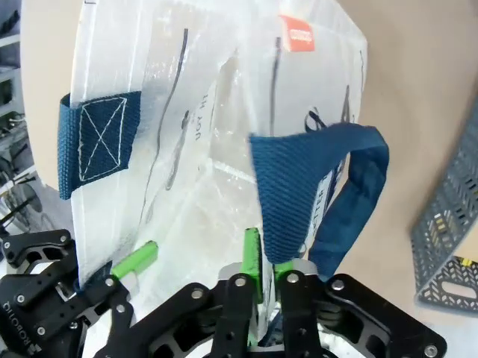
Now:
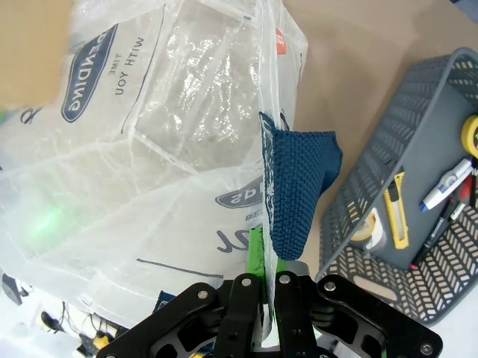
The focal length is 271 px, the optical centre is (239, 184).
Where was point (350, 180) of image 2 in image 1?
[436, 195]
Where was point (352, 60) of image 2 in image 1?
[432, 83]
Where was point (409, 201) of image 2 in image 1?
out of view
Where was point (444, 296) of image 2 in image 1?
out of view
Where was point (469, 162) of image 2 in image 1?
out of view
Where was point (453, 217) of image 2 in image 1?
out of view
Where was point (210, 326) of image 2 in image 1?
on the gripper
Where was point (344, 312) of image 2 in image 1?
on the gripper
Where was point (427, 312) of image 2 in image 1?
out of view
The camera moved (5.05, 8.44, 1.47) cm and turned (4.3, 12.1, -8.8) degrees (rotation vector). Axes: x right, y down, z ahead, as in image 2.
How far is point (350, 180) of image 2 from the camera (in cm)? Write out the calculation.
Same point in image 1: (436, 195)
Lens distortion: too large to triangulate
Depth ≈ 33.2 cm
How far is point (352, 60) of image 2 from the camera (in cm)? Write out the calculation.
Same point in image 1: (432, 83)
Lens distortion: too large to triangulate
Depth ≈ 29.3 cm
